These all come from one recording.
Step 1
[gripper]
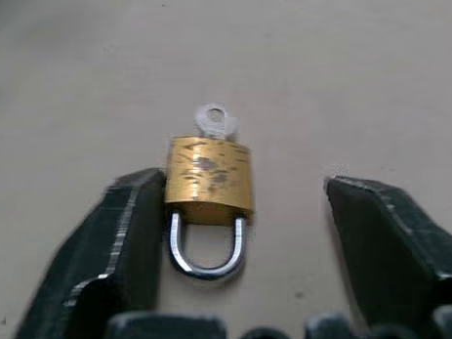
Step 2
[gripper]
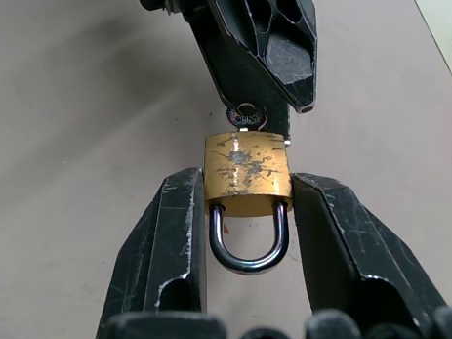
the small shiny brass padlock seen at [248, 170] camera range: 10.4 cm
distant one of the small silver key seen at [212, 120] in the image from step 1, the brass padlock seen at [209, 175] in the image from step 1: the small silver key
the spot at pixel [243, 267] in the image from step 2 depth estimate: 9.8 cm
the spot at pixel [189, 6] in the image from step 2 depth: 14.8 cm
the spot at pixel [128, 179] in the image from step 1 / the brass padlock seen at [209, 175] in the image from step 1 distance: 2.1 cm
